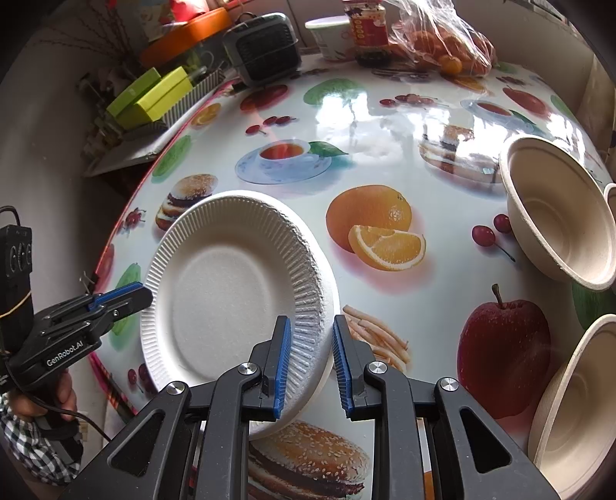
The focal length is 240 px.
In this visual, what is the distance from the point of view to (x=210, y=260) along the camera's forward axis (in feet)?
0.548

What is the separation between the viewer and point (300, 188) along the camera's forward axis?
201 millimetres

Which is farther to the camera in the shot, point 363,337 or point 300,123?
point 300,123

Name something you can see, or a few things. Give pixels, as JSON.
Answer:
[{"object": "small grey fan", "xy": [266, 48]}, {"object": "red-labelled jar", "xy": [366, 32]}]

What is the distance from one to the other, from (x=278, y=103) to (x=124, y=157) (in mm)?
494

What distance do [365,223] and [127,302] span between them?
19.5cm

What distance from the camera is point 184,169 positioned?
280mm

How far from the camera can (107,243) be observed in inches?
11.23

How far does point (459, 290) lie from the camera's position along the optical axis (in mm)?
131

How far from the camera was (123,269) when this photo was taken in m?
0.241

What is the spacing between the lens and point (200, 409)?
0.203 ft

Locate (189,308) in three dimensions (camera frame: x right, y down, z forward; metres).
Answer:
(-0.090, 0.036, 0.163)

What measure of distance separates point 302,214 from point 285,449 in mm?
174

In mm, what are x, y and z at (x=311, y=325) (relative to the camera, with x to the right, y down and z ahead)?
(2, 33, 119)

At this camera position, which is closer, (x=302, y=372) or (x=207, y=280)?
(x=302, y=372)

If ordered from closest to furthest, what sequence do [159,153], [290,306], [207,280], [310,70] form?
[290,306] < [207,280] < [310,70] < [159,153]

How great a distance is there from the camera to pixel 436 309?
131mm

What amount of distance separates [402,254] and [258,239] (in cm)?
9.6
